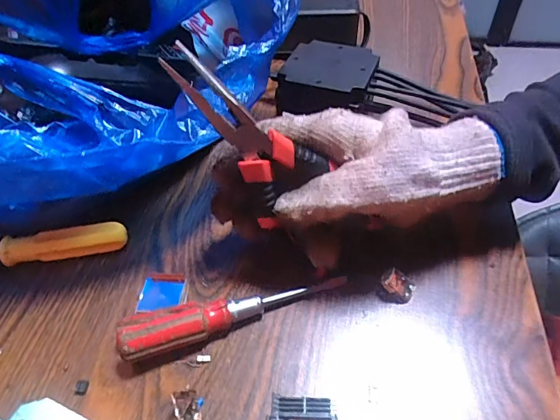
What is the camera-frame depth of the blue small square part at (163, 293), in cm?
27.7
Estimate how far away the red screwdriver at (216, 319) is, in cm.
25.8
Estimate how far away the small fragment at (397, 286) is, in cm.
26.8
